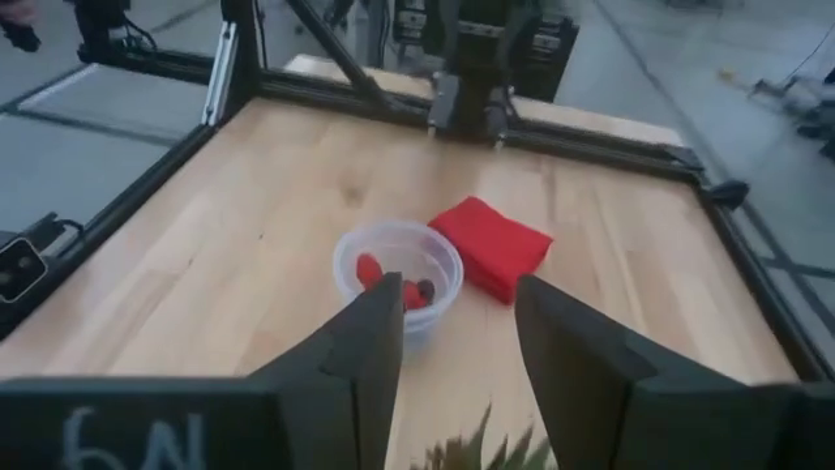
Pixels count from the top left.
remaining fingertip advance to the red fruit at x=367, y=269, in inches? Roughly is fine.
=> About 10 inches
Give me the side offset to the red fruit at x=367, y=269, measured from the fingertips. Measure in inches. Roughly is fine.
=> Left 2 inches
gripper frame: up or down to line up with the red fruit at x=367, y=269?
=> Down
